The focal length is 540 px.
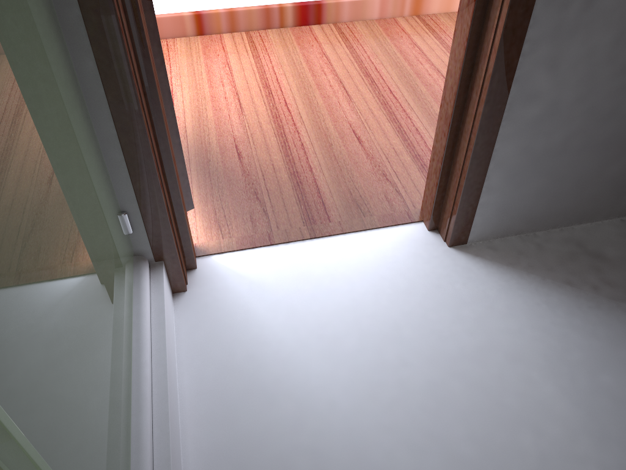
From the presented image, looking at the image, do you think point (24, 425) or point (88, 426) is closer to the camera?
point (24, 425)

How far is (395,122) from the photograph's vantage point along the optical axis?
6.68ft

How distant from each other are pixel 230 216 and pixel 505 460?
3.25 feet

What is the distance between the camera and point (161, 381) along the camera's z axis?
112 centimetres

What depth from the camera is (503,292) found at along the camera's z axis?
1.45 meters

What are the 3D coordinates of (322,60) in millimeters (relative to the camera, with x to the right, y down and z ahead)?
(42, -770, 2393)

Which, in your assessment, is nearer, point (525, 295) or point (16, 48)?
point (16, 48)

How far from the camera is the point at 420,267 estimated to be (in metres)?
1.52

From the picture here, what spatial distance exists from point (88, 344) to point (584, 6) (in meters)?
1.15

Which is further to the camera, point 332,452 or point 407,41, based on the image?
point 407,41

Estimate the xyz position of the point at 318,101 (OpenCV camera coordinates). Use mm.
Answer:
(23, -528, 2145)

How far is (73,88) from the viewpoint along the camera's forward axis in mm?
950

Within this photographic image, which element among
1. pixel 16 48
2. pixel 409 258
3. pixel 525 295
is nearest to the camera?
pixel 16 48

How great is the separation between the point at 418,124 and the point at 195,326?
1148mm

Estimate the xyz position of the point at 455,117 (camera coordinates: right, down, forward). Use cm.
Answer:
(36, -29, 135)

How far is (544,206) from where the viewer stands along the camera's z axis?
5.08ft

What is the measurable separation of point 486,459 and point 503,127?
2.48ft

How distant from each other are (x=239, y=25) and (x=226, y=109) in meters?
0.69

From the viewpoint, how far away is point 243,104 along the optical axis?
2.13m

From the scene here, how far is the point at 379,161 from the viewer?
6.11 feet

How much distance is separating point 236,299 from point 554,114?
92 centimetres

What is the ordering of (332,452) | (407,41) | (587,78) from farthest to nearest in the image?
1. (407,41)
2. (587,78)
3. (332,452)

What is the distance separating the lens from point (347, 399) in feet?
4.03
